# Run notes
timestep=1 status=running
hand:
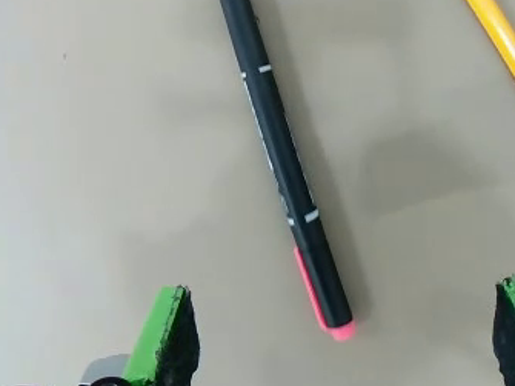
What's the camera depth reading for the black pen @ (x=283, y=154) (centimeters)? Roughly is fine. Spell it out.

eighteen centimetres

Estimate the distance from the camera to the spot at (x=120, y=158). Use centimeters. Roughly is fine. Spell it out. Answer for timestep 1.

twenty-one centimetres

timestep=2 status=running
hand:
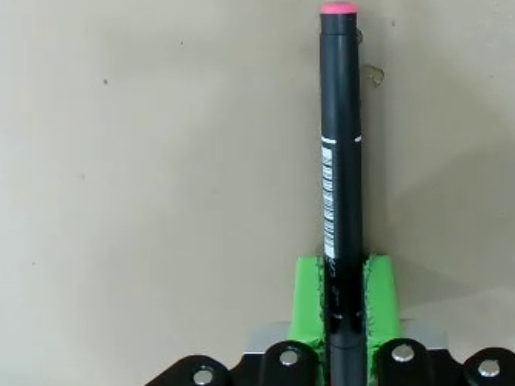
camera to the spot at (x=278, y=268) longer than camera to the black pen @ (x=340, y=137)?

yes

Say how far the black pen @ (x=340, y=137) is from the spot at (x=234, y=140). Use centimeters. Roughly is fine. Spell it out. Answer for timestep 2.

three centimetres

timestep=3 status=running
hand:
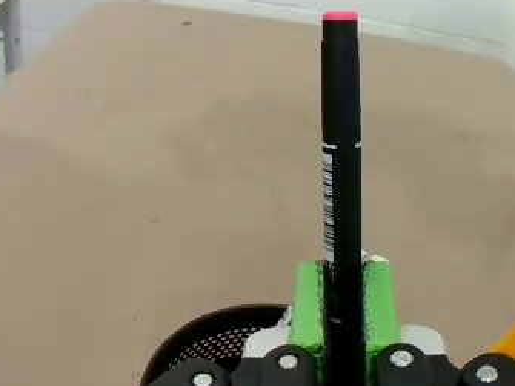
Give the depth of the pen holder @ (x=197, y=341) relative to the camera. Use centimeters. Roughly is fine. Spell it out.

eighteen centimetres

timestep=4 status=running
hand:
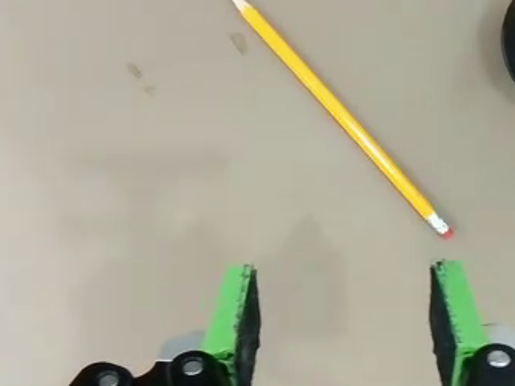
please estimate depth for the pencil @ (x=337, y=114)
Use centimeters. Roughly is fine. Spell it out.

twenty-nine centimetres

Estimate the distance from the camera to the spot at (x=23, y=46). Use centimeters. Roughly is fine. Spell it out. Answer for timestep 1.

twenty-one centimetres

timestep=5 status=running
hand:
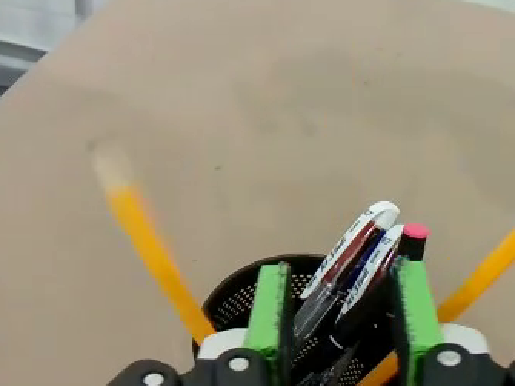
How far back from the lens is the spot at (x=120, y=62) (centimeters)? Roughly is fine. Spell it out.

fifty centimetres

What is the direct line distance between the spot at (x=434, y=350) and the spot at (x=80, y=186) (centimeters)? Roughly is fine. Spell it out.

thirty-one centimetres

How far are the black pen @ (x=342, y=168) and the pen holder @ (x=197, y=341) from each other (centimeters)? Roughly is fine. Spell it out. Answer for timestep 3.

nine centimetres

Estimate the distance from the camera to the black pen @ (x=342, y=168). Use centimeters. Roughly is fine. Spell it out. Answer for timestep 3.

thirteen centimetres

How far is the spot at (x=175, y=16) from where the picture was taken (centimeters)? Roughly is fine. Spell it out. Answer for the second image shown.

fifteen centimetres

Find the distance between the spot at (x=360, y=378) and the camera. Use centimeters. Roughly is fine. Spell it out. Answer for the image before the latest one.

thirty-one centimetres

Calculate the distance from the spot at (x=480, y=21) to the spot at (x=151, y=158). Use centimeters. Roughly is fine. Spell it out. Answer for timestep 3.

one hundred forty-six centimetres

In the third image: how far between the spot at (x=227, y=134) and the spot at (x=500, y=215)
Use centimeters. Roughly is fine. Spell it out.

twenty-four centimetres

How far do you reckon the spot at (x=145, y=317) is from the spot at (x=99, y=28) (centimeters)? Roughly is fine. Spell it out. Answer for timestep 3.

forty-six centimetres

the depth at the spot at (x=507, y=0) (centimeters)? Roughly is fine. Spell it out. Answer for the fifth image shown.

one hundred fifty-two centimetres

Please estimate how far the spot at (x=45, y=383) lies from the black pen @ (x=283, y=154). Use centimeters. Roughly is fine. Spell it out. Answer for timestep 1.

eighteen centimetres

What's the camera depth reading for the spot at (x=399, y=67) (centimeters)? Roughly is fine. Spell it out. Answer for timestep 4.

twenty-nine centimetres

